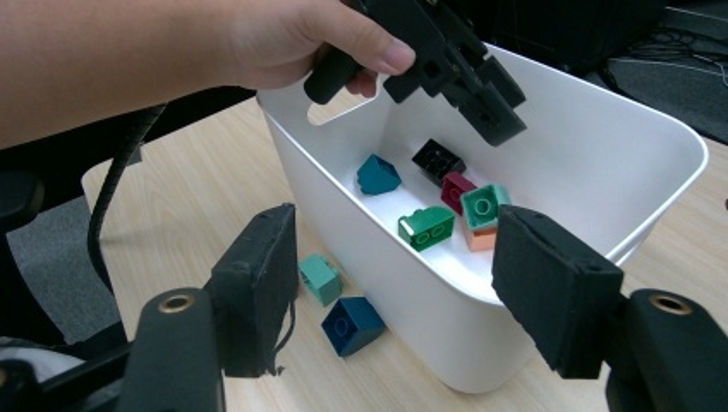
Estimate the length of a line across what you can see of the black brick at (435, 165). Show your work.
Physical size ≈ 3.4 cm
Opposite edges: (427, 174), (450, 151)
Size in the image = √((450 - 427)² + (174 - 151)²) = 33 px
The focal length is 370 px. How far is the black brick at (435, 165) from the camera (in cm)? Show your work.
Depth = focal length × physical size / size in the image = 370 × 3.4 / 33 = 38.1 cm
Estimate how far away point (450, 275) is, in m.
0.323
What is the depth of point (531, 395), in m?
0.258
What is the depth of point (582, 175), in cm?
28.2
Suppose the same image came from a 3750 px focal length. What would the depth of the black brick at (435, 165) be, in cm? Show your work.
Depth = focal length × physical size / size in the image = 3750 × 3.4 / 33 = 386.4 cm
